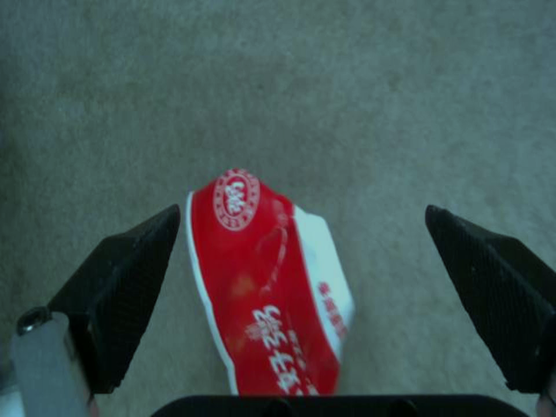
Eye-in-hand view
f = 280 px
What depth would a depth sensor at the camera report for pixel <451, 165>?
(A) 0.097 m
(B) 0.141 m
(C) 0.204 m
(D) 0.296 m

(D)

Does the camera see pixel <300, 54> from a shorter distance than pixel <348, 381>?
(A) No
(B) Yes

(A)

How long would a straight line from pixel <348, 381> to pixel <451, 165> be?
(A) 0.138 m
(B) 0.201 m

(B)

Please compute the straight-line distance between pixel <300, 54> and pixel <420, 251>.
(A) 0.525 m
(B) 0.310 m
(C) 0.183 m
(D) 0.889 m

(C)

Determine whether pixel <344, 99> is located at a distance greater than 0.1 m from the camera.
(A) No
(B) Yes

(B)

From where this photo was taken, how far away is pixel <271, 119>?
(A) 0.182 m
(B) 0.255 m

(B)

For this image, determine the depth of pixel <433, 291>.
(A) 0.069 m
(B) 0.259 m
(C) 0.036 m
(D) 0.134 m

(B)

